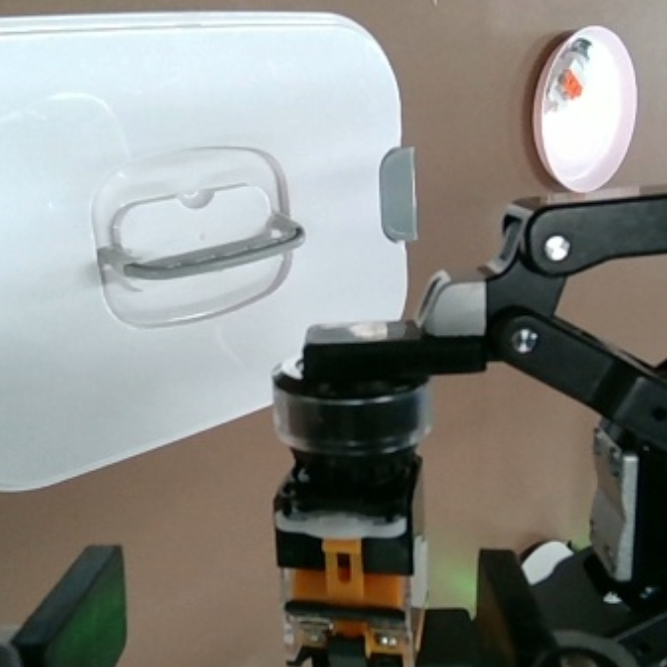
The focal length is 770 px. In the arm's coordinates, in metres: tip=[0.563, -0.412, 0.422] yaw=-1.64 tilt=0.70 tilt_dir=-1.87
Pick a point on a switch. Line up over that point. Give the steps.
Switch: pixel (346, 505)
Going straight down, the gripper lands at: (285, 592)
Gap right in the picture ≈ 0.010 m
Gap up in the picture ≈ 0.022 m
Picture right, in the arm's axes = (cos(yaw), sin(yaw)) = (cos(-1.64), sin(-1.64)) = (-0.069, -0.998)
Picture up, in the arm's axes = (-sin(yaw), cos(yaw)) = (0.998, -0.069)
Move = gap right * picture right + gap up * picture up = 0.010 * (-0.069, -0.998) + 0.022 * (0.998, -0.069) = (0.021, -0.011) m
New position = tip + move = (0.563, -0.412) + (0.021, -0.011) = (0.584, -0.423) m
Length of the move = sqrt(0.021^2 + (-0.011)^2) = 0.024 m
Already lined up (within 0.02 m)? 0.024 >= 0.02, so no
